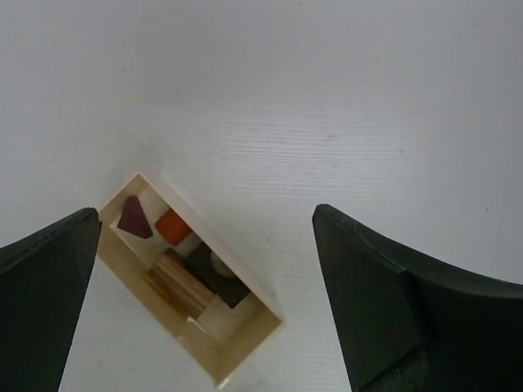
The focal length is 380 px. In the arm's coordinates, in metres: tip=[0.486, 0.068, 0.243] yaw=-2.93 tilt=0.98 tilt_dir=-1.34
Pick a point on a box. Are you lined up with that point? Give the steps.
Box: at (222, 338)
Where the gripper would land if lowered straight down: (222, 209)
Offset right in the image ~ -0.002 m
Offset up in the image ~ -0.120 m
Image right, in the arm's axes = (cos(yaw), sin(yaw)) = (cos(-2.93), sin(-2.93)) = (-0.978, -0.210)
Image up, in the arm's axes = (-sin(yaw), cos(yaw)) = (0.210, -0.978)
Move = offset right * image right + offset up * image up = -0.002 * (-0.978, -0.210) + (-0.120) * (0.210, -0.978) = (-0.023, 0.118) m
Goal = tip + move = (0.486, 0.068) + (-0.023, 0.118) = (0.463, 0.186) m
Length of the move = sqrt((-0.023)**2 + 0.118**2) = 0.120 m
Lined up (within 0.02 m)? 0.120 >= 0.02, so no
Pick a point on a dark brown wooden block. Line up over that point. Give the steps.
Dark brown wooden block: at (133, 222)
Where the gripper would land if lowered straight down: (222, 209)
Offset right in the image ~ -0.082 m
Offset up in the image ~ -0.011 m
Image right, in the arm's axes = (cos(yaw), sin(yaw)) = (cos(-2.93), sin(-2.93)) = (-0.978, -0.210)
Image up, in the arm's axes = (-sin(yaw), cos(yaw)) = (0.210, -0.978)
Move = offset right * image right + offset up * image up = -0.082 * (-0.978, -0.210) + (-0.011) * (0.210, -0.978) = (0.078, 0.028) m
Goal = tip + move = (0.486, 0.068) + (0.078, 0.028) = (0.564, 0.096) m
Length of the move = sqrt(0.078**2 + 0.028**2) = 0.083 m
Lined up before the move (within 0.02 m)? 0.083 >= 0.02, so no
